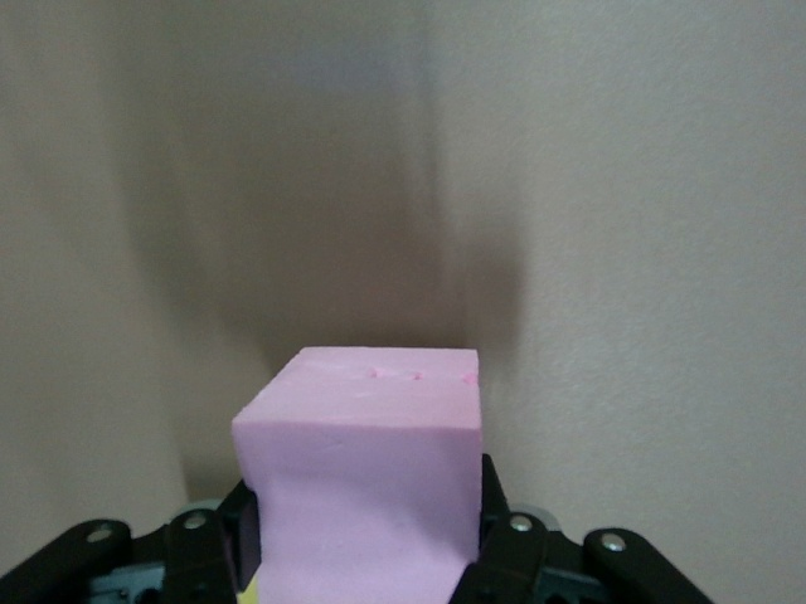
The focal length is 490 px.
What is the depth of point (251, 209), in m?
0.177
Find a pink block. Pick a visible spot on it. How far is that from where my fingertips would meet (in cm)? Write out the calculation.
Where the fingertips would meet: at (376, 491), depth: about 16.4 cm
Pink block: at (359, 441), depth: about 11.8 cm
Forward = object depth - fingertip depth = 11.8 - 16.4 = -4.6 cm
Right of the fingertips: about -0.1 cm
Down from the fingertips: about -3.0 cm
Total distance = sqrt(forward^2 + right^2 + down^2) = sqrt((-4.6)^2 + (-0.1)^2 + (-3.0)^2) = 5.5 cm
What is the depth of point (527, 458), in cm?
18.7
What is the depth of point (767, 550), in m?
0.184
